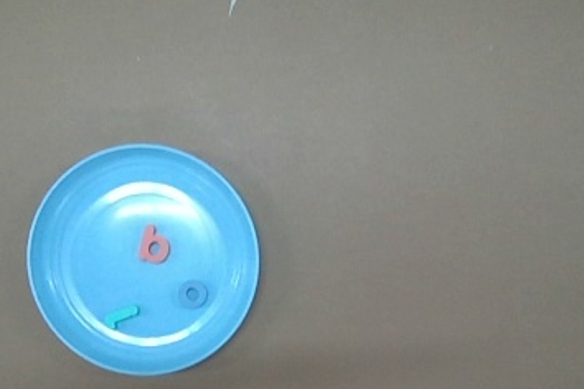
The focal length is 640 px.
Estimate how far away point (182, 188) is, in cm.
55.8
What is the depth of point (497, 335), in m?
0.579
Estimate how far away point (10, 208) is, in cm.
56.2
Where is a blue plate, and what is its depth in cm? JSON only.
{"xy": [144, 246], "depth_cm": 56.1}
